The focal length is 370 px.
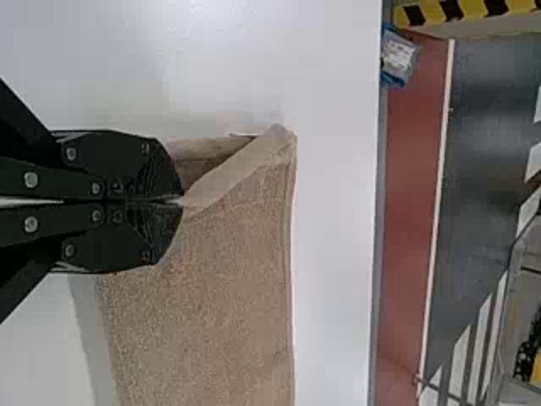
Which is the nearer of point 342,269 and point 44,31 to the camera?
point 44,31

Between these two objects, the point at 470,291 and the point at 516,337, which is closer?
the point at 470,291

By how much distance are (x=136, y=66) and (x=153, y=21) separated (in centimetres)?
3.0

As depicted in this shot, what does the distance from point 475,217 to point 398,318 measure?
1735 millimetres

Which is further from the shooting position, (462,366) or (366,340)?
(462,366)

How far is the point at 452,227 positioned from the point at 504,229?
93.24 inches

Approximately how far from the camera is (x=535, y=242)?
675.5 cm

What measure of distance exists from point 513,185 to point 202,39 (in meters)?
5.822

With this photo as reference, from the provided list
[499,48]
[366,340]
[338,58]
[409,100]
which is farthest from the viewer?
[499,48]

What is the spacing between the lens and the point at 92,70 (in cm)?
21.1

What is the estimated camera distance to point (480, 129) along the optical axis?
11.338 feet

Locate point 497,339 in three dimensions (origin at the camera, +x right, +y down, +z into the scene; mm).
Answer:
(3845, 2307, 5822)

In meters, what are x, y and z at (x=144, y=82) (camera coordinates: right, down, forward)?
(-0.077, -0.074, 0.232)

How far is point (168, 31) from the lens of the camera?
0.770ft

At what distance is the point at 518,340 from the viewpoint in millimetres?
7362

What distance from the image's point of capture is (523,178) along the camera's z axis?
532.1 centimetres

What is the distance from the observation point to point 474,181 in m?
3.587

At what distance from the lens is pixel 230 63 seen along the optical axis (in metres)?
0.271

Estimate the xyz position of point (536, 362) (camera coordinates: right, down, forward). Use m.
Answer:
(5.628, 3.388, 7.188)

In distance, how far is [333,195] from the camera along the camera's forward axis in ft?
1.279

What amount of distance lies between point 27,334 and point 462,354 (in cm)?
519.2

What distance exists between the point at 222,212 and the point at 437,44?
2.723m

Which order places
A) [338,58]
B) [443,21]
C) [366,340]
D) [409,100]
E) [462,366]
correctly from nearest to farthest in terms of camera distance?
[338,58]
[366,340]
[443,21]
[409,100]
[462,366]
